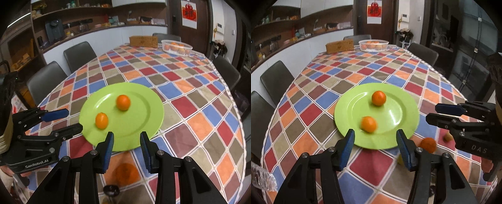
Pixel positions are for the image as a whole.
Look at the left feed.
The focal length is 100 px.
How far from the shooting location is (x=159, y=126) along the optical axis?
19.4 cm

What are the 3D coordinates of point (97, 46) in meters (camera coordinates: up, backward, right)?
(0.886, -1.143, -0.433)

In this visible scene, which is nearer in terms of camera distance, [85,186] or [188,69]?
[85,186]

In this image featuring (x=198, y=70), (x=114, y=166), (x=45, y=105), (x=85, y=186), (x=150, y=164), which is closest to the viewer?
(x=85, y=186)

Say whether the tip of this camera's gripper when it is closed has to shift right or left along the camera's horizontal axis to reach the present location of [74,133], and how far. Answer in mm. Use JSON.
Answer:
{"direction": "left", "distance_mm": 79}

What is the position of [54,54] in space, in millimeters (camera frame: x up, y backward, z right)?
(550, -655, -742)

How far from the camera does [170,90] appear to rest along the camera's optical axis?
0.986 feet

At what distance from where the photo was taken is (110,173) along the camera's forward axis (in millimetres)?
157

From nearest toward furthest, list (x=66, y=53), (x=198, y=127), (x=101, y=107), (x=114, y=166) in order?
(x=114, y=166) → (x=198, y=127) → (x=101, y=107) → (x=66, y=53)

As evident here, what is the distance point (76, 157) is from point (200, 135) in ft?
0.996

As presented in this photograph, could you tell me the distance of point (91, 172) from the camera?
0.173 ft

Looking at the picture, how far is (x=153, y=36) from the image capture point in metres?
0.678

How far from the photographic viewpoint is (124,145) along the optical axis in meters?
0.180

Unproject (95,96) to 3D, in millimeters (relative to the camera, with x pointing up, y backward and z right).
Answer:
(36, -289, -96)

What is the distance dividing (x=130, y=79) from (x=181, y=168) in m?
0.345

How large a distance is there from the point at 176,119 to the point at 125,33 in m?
1.997

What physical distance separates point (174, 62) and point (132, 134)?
1.615ft

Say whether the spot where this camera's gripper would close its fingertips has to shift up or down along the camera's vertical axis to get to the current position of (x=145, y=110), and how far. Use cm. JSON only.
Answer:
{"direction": "up", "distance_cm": 3.1}

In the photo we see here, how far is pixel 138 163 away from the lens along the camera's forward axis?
0.549 ft

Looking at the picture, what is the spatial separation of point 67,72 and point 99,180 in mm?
1106

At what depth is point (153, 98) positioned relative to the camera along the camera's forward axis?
25.5 cm

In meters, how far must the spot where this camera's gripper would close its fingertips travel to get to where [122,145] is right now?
0.064

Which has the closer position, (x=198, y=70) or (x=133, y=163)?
(x=133, y=163)

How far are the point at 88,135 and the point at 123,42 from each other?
2.049 metres

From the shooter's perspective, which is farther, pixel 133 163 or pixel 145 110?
pixel 145 110

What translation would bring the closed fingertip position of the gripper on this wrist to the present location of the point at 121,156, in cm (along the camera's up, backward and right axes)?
(-6.1, -5.2, -1.2)

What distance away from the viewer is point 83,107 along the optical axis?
260mm
